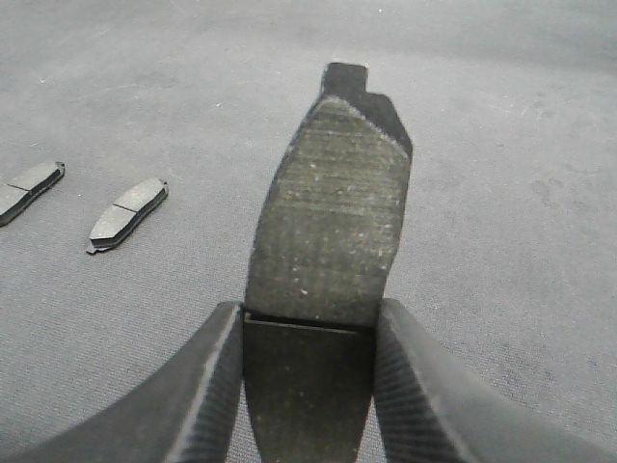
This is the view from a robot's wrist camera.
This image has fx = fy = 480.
what is distance of the spot at (169, 324) to the camera
Answer:
41.2 cm
From where this photo was taken, how far away is the spot at (381, 129)?
Answer:
11.4 cm
Give the depth of the spot at (165, 315) relative to the camera.
Answer:
41.8 cm
Is the camera closer to the spot at (63, 447) than to the spot at (510, 337)? Reply YES or NO.
Answer:
YES
